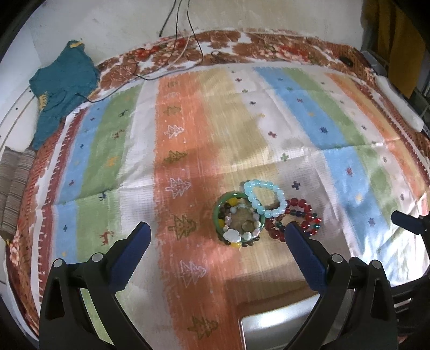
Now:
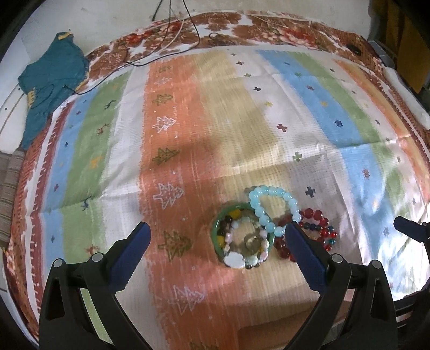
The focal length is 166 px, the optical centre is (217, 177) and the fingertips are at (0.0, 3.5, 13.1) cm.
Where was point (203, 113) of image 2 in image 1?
[206, 123]
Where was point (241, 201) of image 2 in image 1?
[238, 191]
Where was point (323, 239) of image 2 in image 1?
[307, 222]
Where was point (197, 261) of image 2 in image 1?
[201, 240]
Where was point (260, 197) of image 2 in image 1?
[253, 189]
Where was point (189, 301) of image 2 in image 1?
[193, 275]
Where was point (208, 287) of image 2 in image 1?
[210, 262]
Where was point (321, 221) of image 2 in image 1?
[305, 207]
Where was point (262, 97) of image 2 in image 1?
[256, 109]
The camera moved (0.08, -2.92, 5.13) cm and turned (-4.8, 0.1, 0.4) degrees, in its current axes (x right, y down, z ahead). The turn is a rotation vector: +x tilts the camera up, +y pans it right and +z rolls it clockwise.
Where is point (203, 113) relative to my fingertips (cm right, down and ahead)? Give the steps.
Match in image 1: (206, 123)
Lens distortion: small
With the camera's turn undone = (206, 123) rotated by (4.8, -0.1, -0.4) degrees = (205, 107)
Shift in y = 107 - 113 = -6 px, too small to triangulate
Depth by eye ~ 27.0 cm
Right of the camera ~ -2.5 cm
Down from the camera ~ -11.0 cm
Offset = (right, down, depth) - fingertips = (-2.5, -11.0, 27.0) - (0.0, 3.5, 13.1) = (-2.5, -14.5, 13.9) cm
Is that point where the fingertips would close? no
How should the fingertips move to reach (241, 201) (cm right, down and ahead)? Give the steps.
Match in image 1: (238, 191)
Lens distortion: small
With the camera's turn undone = (238, 191) rotated by (4.8, -0.1, -0.4) degrees = (238, 177)
Shift in y = 177 - 201 = -24 px
Pixels from centre = 177 - 177 = 0 px
Depth = (focal length * move down - pixels from centre * move ahead) / shift = (166 * (-2.92) - 0 * 5.13) / (-24) = (-484.72 - 0) / (-24) = -484.72 / (-24) = 20.2 cm
Right of the camera = (x - centre x) * depth / focal length = (241 - 217) * 20.2 / 166 = 2.9 cm
Down from the camera = (y - centre y) * depth / focal length = (201 - 177) * 20.2 / 166 = 2.9 cm
Offset = (right, down, depth) - fingertips = (2.9, 2.9, 20.2) - (0.0, 3.5, 13.1) = (2.9, -0.6, 7.1) cm
Is that point where the fingertips would close? no
